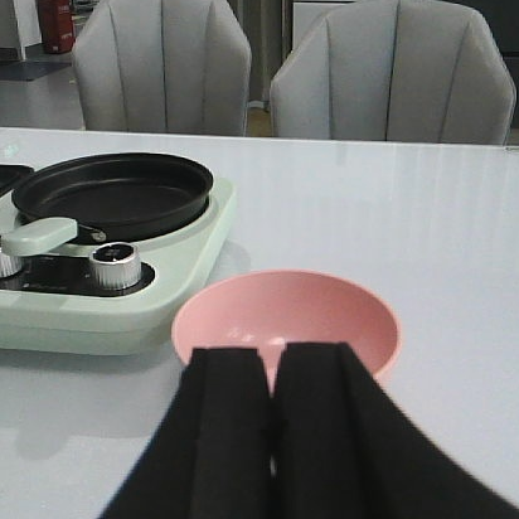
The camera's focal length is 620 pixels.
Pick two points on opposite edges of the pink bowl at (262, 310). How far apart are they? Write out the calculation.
True size ≈ 13.1 cm
Opposite edges: (171, 332), (397, 322)
Apparent size = √((397 − 171)² + (332 − 322)²) = 226 px
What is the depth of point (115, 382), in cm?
40.9
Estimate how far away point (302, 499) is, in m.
0.079
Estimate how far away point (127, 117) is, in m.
1.811
